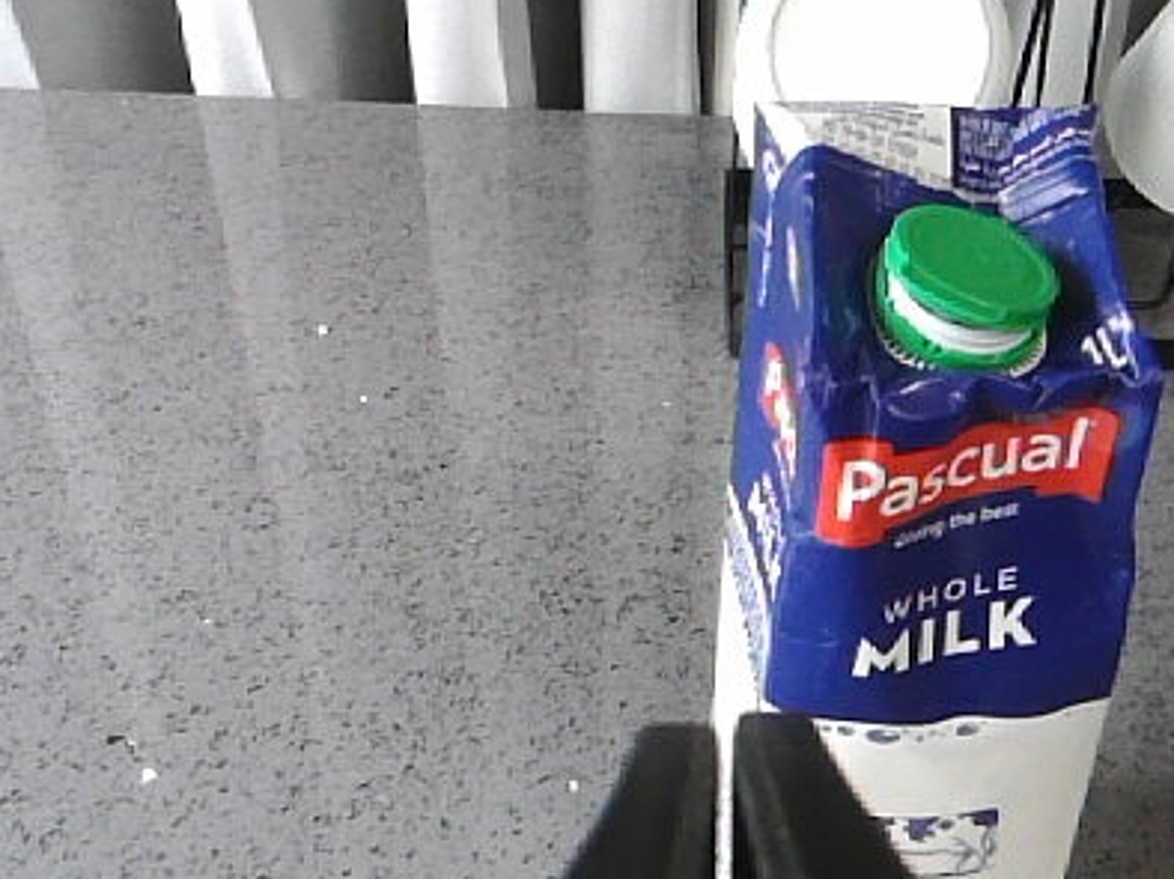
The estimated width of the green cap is 2.9 cm.
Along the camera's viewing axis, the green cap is 23.9 cm out.
